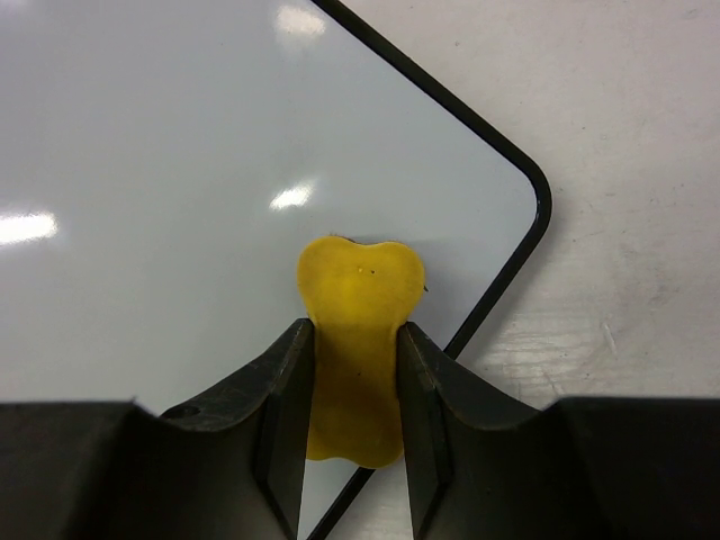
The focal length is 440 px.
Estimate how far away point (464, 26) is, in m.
0.225
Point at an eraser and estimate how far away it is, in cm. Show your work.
Position in the image: (360, 280)
Opposite edges: (341, 458), (365, 245)
Span in pixels = √((365 − 341)² + (458 − 245)²) = 214 px
Physical span ≈ 6.8 cm
Depth = focal length × physical span / span in pixels = 440 × 6.8 / 214 = 14.0 cm
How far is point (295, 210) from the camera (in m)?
0.149
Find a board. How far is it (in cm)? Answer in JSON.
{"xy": [169, 169], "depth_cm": 14.5}
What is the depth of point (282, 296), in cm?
15.2
